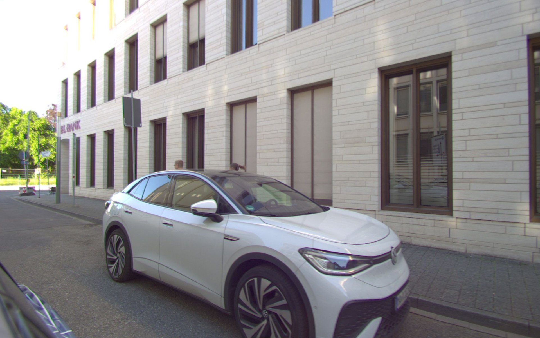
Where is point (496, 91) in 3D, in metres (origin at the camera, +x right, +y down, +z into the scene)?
(3.93, -1.26, 4.78)

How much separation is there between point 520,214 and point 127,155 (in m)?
14.2

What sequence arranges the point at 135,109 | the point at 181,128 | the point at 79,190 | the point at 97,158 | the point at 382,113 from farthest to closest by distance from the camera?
1. the point at 79,190
2. the point at 97,158
3. the point at 181,128
4. the point at 135,109
5. the point at 382,113

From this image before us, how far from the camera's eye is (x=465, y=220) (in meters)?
5.04

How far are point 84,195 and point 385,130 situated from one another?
17121mm

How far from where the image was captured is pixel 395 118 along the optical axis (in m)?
6.37

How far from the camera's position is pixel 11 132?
44223mm

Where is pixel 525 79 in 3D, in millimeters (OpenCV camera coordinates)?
(4197, -1384, 4532)

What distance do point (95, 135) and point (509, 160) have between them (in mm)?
18303

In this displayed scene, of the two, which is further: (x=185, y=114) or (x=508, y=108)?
(x=185, y=114)

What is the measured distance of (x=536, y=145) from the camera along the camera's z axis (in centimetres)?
452

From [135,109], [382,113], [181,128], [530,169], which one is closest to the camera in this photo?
[530,169]

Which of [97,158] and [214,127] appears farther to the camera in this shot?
[97,158]

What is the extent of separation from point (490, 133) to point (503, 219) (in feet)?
4.70

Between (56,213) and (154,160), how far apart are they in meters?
4.46

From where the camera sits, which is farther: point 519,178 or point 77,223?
point 77,223

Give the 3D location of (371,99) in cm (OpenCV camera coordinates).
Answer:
(230, -145, 609)

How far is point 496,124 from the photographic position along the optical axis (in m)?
4.78

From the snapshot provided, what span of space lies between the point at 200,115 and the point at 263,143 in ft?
11.4

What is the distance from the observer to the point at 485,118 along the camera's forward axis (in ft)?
16.0

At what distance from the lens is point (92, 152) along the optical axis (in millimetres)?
16703

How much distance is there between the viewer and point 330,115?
7.00m

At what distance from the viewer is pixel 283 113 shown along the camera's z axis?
24.8 feet
